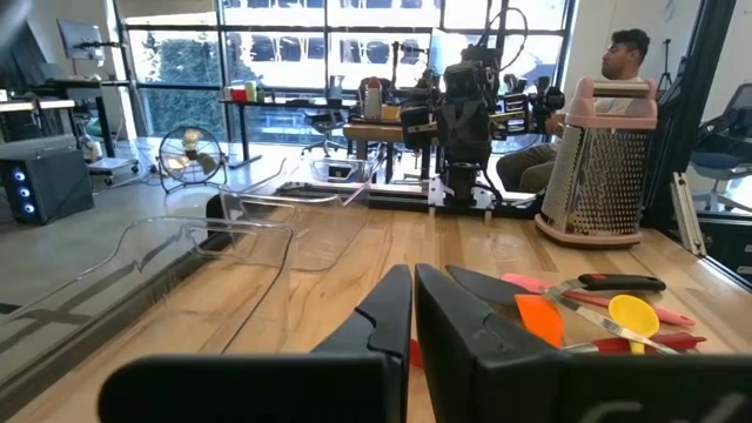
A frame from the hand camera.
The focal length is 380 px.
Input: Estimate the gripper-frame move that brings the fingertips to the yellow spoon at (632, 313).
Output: right: 24.7 centimeters; down: 16.9 centimeters; forward: 23.1 centimeters
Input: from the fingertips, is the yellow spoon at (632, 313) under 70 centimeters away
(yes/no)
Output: yes
